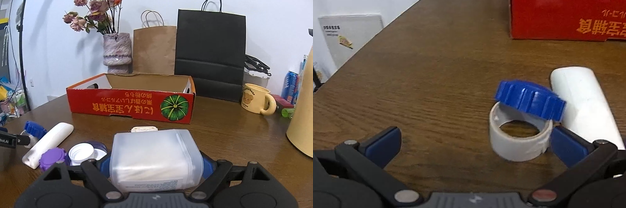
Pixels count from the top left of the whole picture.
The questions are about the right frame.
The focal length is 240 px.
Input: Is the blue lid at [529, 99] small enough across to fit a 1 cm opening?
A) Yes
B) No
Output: B)
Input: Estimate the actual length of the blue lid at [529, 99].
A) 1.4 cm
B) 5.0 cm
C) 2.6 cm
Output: B)
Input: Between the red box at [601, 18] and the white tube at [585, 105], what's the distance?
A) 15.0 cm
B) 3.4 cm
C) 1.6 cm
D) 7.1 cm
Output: A)
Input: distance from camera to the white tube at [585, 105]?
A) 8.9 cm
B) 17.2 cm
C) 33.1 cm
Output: B)
